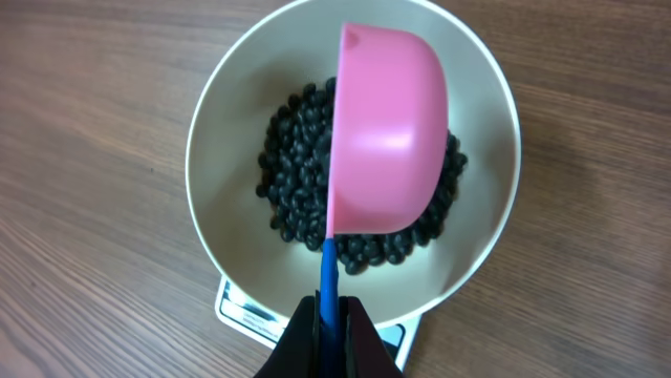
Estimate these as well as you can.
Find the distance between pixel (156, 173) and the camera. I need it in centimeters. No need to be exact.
33 cm

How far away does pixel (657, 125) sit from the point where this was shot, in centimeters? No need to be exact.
21 cm

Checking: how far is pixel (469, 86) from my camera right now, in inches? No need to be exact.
7 in

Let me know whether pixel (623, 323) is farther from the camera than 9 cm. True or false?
True

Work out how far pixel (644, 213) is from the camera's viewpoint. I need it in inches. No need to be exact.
8 in

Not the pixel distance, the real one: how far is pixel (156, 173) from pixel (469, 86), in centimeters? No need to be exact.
29 cm

